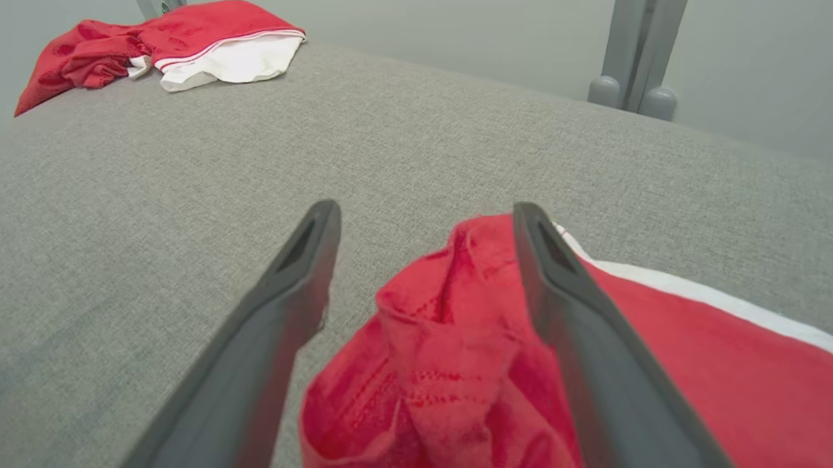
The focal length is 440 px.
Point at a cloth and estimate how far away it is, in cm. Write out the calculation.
Location: (215, 41)
Edges: (34, 70), (302, 31)
Size in pixels = sqrt((302 - 34)^2 + (70 - 31)^2) = 271 px
Physical size: about 30.7 cm
Distance from the camera = focal length * physical size / size in pixels = 440 * 30.7 / 271 = 49.8 cm
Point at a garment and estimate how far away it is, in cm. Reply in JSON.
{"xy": [821, 448], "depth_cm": 11.1}
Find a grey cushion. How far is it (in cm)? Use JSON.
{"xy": [58, 256], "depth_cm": 27.1}
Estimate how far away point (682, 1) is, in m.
0.496
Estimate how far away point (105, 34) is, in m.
0.469
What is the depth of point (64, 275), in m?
0.260
